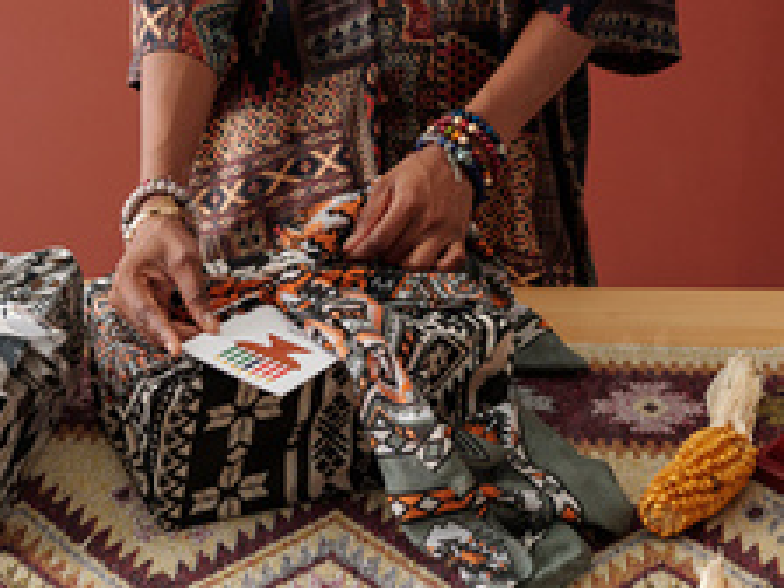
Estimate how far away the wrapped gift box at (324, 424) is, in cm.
108.5
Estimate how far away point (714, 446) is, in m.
1.069
